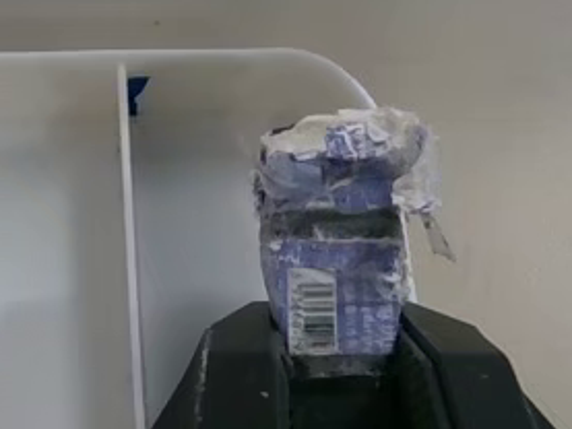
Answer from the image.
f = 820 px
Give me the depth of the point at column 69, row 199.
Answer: roughly 130 mm
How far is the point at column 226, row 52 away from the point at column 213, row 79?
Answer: roughly 5 mm
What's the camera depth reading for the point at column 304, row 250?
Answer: roughly 91 mm
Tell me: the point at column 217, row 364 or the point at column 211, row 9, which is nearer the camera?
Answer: the point at column 217, row 364
